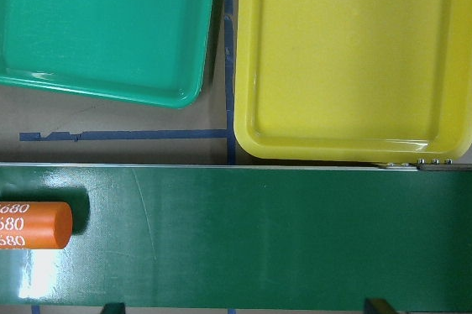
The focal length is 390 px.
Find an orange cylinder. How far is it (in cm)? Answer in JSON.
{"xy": [2, 225], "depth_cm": 37.1}
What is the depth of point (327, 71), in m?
0.445
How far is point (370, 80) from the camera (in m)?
0.445
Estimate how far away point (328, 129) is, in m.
0.453
